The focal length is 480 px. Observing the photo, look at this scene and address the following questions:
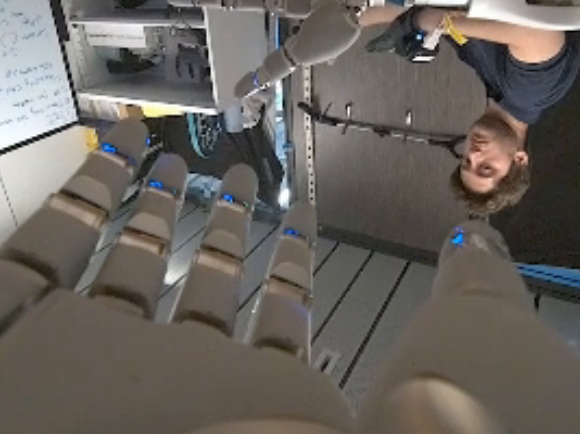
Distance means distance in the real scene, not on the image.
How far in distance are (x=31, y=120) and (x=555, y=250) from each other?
2277mm

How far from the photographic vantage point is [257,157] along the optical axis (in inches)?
94.53

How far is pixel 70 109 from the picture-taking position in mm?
2151

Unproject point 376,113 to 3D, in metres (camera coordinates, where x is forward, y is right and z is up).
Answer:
(2.071, 0.378, 0.414)

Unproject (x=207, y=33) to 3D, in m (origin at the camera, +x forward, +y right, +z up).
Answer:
(1.813, -0.312, 0.644)

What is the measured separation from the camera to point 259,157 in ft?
7.869

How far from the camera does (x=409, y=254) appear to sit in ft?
7.603

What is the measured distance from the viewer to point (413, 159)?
2.098 meters

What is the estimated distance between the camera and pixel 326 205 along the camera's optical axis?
242.2 cm

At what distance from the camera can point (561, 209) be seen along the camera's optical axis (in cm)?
196.7

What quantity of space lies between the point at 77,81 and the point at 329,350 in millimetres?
1565

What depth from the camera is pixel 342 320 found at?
6.648 ft

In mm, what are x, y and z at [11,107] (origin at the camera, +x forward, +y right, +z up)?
(1960, -1130, 414)

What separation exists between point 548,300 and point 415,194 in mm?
696

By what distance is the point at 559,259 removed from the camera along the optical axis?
2.058 meters

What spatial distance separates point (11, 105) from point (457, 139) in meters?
1.813

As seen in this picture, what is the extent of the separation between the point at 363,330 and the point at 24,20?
1790 millimetres
